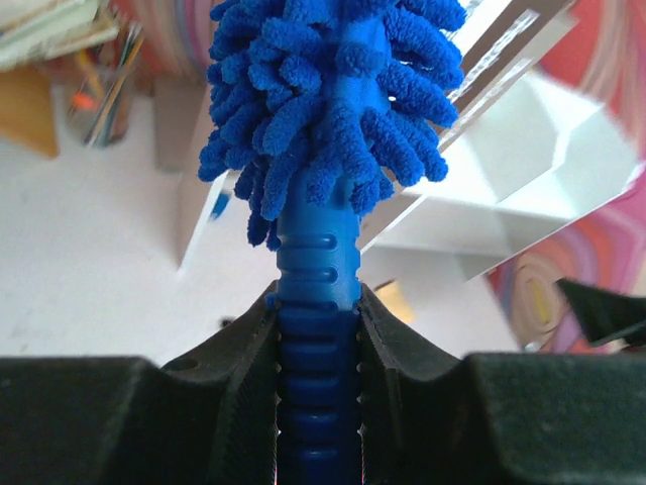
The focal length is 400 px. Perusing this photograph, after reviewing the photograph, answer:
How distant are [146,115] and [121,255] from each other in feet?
0.867

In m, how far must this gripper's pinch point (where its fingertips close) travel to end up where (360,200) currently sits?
0.051

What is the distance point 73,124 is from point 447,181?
53.8 centimetres

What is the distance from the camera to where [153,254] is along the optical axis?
0.547 meters

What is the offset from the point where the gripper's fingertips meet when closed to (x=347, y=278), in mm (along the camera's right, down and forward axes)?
(9, -8, -38)

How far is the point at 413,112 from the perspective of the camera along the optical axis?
108 mm

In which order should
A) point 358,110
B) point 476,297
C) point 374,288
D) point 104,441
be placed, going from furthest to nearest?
point 476,297
point 374,288
point 358,110
point 104,441

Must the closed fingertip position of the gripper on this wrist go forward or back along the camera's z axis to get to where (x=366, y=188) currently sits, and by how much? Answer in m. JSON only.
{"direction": "back", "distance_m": 0.041}

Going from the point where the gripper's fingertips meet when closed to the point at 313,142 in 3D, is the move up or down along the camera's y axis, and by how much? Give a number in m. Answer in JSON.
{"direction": "up", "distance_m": 0.043}

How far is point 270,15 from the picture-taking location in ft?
0.341

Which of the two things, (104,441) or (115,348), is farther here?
(115,348)

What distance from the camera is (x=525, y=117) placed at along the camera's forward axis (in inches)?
20.43

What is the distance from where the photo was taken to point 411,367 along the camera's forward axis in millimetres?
72

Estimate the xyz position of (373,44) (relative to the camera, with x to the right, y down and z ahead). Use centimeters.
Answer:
(1.3, -4.9, 9.9)

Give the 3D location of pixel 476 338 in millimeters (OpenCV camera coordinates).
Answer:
(293, 185, 754)

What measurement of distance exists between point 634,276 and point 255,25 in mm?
806

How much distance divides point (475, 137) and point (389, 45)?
20.89 inches

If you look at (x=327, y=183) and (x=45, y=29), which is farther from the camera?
(x=45, y=29)

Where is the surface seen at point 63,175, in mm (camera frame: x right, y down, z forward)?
(-359, -92, 542)

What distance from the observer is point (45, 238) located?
49.2 cm

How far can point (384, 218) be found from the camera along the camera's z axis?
0.553 m

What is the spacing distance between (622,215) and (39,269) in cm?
89.6

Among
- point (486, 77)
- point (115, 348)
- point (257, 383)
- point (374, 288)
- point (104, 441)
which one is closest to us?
point (104, 441)

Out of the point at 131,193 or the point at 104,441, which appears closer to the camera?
the point at 104,441

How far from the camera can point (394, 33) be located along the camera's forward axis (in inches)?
4.02

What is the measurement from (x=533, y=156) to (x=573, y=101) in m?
0.166

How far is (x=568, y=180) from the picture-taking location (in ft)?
2.131
